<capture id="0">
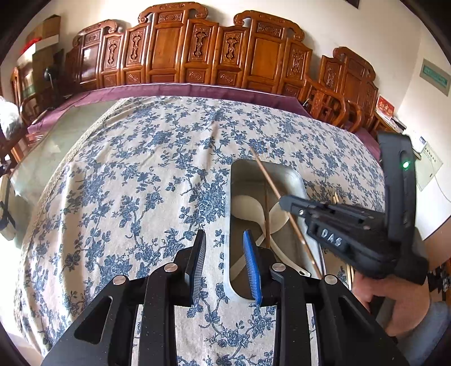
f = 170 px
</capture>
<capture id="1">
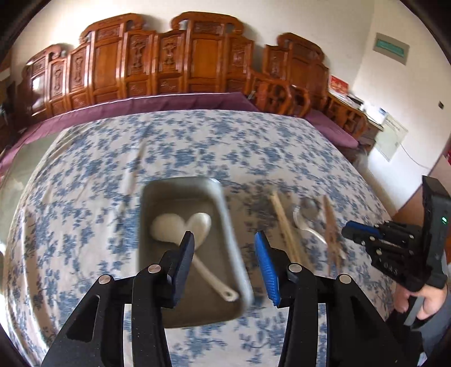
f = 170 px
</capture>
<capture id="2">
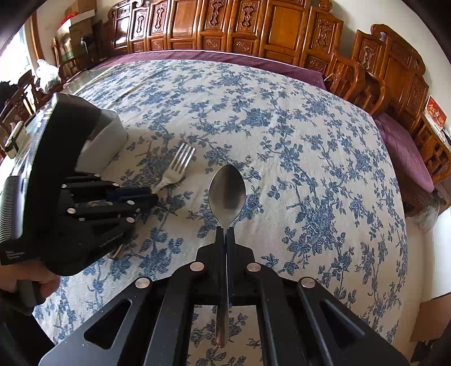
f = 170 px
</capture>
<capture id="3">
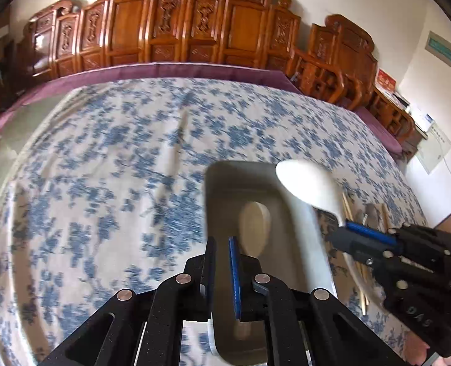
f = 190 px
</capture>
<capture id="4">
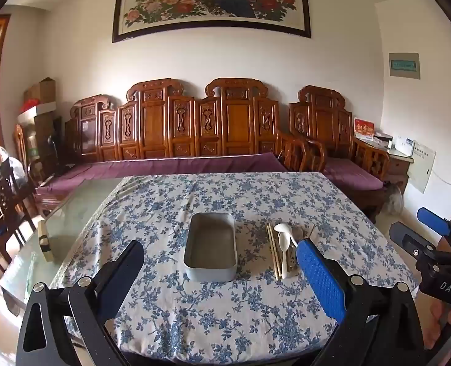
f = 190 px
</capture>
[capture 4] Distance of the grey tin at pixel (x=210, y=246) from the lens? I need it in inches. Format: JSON {"answer_in": 19.7}
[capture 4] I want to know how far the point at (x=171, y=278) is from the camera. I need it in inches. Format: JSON {"answer_in": 15.8}
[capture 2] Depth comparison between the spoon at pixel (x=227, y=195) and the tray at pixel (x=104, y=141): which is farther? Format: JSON {"answer": "tray"}
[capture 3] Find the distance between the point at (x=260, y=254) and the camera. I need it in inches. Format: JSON {"answer_in": 8.2}
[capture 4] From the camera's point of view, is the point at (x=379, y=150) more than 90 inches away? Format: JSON {"answer": false}
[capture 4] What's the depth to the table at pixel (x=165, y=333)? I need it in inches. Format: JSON {"answer_in": 10.7}
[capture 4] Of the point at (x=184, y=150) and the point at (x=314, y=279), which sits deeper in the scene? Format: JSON {"answer": "point at (x=184, y=150)"}
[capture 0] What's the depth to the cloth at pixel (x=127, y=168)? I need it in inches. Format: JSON {"answer_in": 11.7}
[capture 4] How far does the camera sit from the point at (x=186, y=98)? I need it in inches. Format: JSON {"answer_in": 56.4}
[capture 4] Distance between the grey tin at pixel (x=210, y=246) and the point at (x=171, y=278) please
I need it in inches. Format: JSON {"answer_in": 5.6}
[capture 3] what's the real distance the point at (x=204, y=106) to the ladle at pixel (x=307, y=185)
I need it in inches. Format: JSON {"answer_in": 13.4}
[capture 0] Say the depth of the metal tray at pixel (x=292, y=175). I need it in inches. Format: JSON {"answer_in": 11.2}
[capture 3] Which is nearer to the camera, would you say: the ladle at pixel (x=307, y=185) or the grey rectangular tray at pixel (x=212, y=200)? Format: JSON {"answer": "ladle"}
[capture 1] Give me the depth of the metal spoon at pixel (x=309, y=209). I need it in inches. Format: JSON {"answer_in": 13.0}
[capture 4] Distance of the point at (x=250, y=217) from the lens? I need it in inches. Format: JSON {"answer_in": 24.6}
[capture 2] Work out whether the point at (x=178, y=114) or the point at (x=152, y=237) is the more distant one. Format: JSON {"answer": "point at (x=178, y=114)"}
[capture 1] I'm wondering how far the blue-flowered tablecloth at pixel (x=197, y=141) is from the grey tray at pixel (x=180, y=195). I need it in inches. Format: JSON {"answer_in": 7.9}
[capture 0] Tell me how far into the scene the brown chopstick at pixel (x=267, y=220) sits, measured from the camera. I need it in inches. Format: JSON {"answer_in": 10.0}
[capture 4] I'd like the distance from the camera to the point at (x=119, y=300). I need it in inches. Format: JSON {"answer_in": 2.8}
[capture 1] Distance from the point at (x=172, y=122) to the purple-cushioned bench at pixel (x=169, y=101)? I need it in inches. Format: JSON {"answer_in": 20.4}
